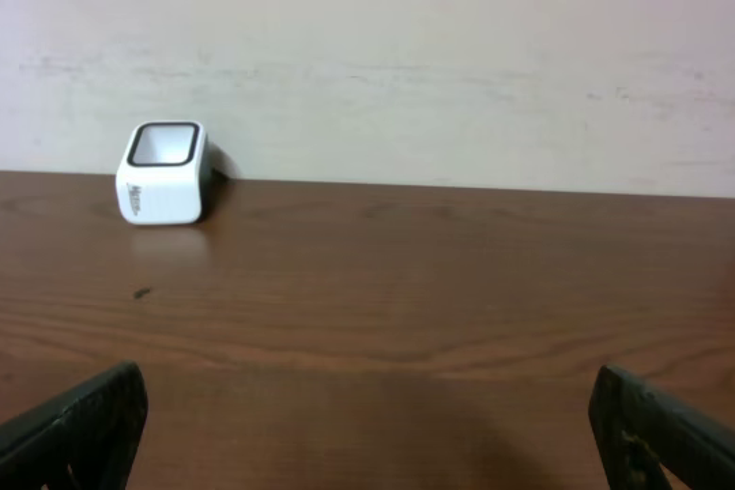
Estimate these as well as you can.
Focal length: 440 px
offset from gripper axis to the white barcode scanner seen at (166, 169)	left 215 mm and down 53 mm
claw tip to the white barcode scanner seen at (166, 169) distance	449 mm
